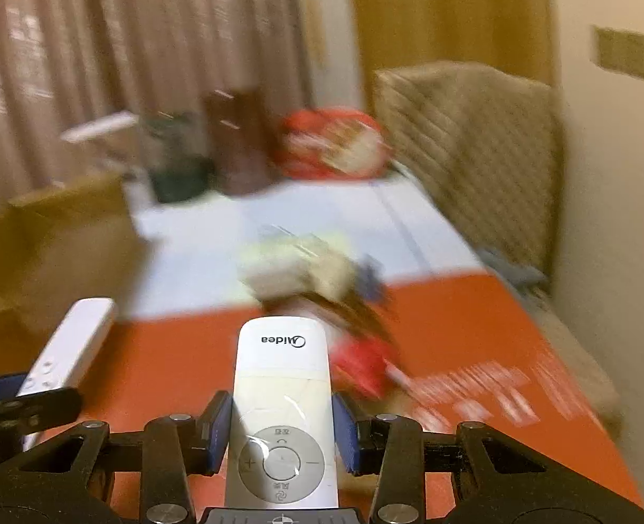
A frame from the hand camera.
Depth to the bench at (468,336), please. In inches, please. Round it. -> 14 in.
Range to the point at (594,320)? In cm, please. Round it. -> Its depth is about 79 cm.
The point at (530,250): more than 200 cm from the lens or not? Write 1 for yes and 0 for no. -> 0
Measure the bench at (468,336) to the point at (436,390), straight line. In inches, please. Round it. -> Around 3 in.
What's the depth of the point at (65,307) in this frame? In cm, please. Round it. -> The point at (65,307) sits about 31 cm away.
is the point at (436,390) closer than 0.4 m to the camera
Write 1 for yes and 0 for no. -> 1
